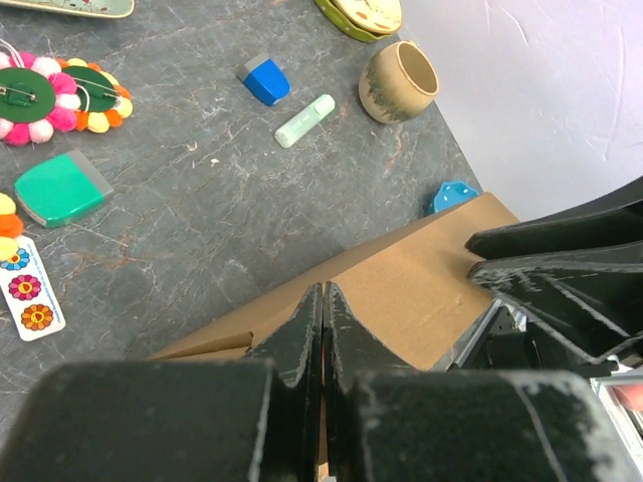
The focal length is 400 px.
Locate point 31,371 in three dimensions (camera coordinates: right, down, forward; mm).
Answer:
(-189, 83, 250)

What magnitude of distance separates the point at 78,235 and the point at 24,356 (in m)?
0.089

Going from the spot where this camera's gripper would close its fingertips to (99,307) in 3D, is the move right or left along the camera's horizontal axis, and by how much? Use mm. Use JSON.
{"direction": "left", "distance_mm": 164}

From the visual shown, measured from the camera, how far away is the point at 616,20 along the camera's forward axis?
56.6 cm

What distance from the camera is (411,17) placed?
2.397 ft

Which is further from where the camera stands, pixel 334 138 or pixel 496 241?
pixel 334 138

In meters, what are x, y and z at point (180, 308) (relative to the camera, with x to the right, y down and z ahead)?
(-0.120, 0.054, 0.321)

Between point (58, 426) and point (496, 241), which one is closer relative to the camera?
point (58, 426)

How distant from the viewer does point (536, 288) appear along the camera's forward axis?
209mm

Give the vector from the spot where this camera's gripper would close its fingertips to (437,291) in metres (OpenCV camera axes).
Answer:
(0.061, 0.008, 0.062)

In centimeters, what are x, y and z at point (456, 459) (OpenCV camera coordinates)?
(1.0, 1.6, 2.9)

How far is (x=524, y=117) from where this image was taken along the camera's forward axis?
2.240 ft

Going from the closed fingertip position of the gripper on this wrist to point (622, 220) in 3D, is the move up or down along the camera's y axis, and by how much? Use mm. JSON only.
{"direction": "up", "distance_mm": 30}

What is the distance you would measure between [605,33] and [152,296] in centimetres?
70.7

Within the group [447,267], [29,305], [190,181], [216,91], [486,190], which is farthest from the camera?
[486,190]

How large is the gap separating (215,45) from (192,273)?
26.5 centimetres

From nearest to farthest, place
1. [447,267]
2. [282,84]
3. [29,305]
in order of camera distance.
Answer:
1. [447,267]
2. [29,305]
3. [282,84]

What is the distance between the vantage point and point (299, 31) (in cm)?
53.9

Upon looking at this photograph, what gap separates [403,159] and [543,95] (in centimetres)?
27.9

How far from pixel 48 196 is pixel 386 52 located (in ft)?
1.413

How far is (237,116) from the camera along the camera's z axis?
1.385ft

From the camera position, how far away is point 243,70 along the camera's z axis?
0.432 meters

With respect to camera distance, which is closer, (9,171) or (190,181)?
(9,171)

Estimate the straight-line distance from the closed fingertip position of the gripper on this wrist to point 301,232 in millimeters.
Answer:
281

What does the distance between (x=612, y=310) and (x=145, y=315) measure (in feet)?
1.003

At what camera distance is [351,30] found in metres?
0.600

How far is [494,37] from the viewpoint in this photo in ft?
2.178
